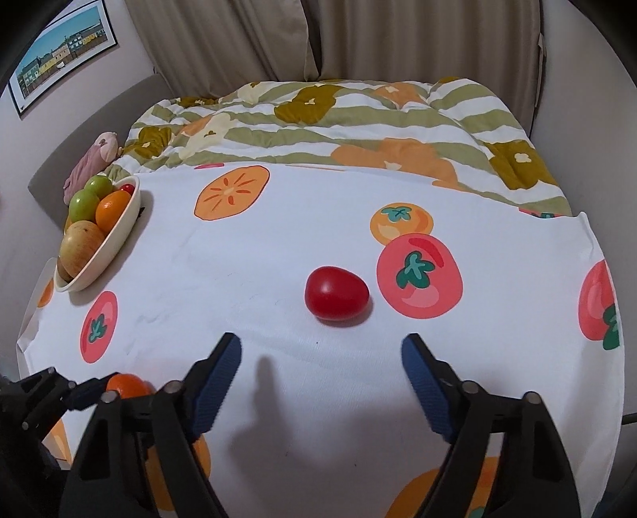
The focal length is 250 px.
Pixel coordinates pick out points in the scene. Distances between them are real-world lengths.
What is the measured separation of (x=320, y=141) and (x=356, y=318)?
0.567 meters

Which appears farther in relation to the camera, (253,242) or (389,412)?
(253,242)

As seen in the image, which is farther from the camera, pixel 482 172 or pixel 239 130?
pixel 239 130

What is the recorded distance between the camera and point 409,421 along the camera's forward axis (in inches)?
4.12

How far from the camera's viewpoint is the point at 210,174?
263 mm

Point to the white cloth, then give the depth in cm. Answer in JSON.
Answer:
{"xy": [278, 247], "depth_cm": 17.9}

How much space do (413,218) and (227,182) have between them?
0.193m

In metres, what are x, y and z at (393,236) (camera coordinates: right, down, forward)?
(0.053, -0.026, 0.167)

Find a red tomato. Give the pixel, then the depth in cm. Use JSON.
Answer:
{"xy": [336, 294], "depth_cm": 12.8}

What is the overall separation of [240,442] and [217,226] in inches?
6.87

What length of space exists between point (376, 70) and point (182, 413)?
4.175 feet

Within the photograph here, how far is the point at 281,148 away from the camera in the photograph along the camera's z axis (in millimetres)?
603

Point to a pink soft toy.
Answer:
(93, 161)

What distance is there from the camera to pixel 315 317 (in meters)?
0.145

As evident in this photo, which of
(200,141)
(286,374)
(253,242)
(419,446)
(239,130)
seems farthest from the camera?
(200,141)

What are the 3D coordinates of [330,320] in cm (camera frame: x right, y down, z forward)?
(0.7, 2.8, 14.3)

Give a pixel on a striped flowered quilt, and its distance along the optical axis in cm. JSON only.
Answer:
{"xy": [358, 128], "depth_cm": 56.4}

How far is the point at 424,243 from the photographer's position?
0.159 m

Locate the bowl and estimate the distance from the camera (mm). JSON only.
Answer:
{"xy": [119, 239], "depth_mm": 206}

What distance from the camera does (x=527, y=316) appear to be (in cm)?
11.6

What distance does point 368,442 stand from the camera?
0.337ft

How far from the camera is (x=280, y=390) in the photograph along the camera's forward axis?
125 mm
